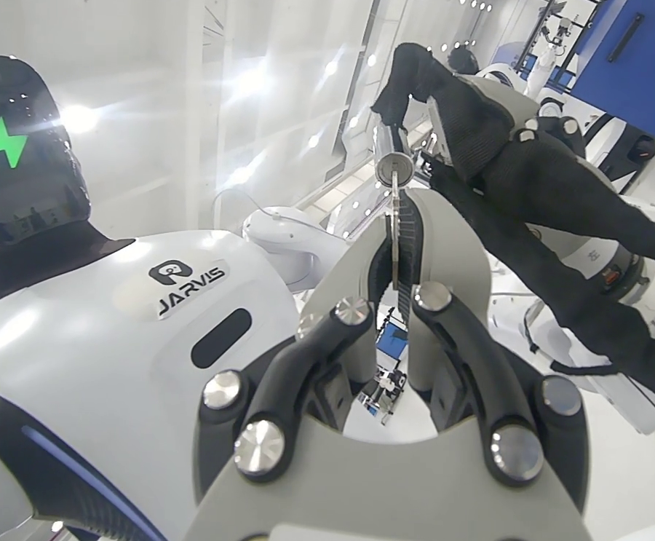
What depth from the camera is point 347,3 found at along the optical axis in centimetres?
411.1

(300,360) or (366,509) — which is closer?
(366,509)

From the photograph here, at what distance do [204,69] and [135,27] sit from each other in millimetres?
720

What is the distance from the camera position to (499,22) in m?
5.522

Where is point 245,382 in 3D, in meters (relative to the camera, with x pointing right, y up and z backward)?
(-0.016, -0.024, -0.081)

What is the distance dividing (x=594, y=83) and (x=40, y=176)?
63.87 inches

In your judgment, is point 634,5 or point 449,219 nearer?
point 449,219

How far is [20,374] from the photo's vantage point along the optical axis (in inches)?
11.65

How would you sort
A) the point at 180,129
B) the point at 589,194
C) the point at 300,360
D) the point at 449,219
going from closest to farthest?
the point at 300,360 → the point at 449,219 → the point at 589,194 → the point at 180,129

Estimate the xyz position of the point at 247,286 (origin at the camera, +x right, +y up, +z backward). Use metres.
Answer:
(-0.079, -0.016, -0.386)

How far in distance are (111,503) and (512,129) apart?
38.7 centimetres

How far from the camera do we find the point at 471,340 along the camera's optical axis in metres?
0.077

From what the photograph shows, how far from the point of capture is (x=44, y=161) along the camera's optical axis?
41.3 cm

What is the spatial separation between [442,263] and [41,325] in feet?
1.169

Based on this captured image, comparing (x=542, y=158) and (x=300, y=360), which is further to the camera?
(x=542, y=158)

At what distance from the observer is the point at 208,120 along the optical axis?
3794 mm

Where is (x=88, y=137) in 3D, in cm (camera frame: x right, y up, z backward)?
(-203.9, 112.4, -308.4)

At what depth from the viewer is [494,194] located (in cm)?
16.7

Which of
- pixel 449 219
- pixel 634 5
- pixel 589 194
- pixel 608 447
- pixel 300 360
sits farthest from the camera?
pixel 608 447

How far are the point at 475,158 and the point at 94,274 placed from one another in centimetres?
36.7

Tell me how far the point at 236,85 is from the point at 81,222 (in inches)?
155.57

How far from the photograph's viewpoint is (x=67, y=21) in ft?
8.153

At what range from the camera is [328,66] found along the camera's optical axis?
14.648 ft
